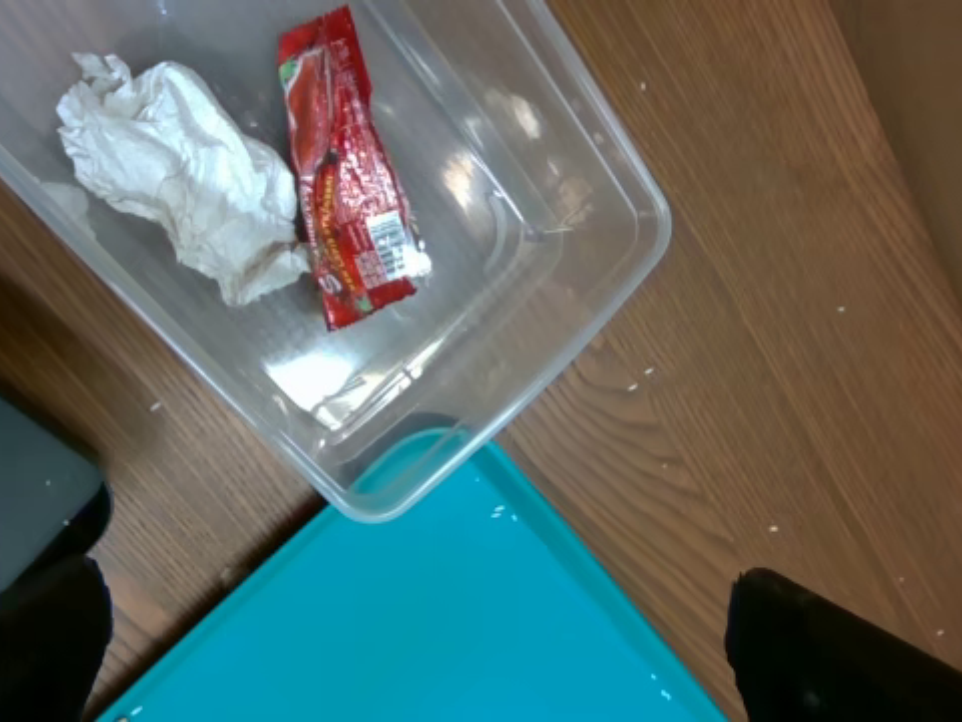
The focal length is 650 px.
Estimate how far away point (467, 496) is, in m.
0.38
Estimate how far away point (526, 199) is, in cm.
36.0
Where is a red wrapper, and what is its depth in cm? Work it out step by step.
Position in the image: (367, 247)
Endpoints: (297, 181), (383, 154)
Span in pixels = √((383 - 297)² + (181 - 154)²) = 90 px
Real span ≈ 4.3 cm
Depth = focal length × real span / span in pixels = 650 × 4.3 / 90 = 31.1 cm
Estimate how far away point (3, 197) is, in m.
0.29
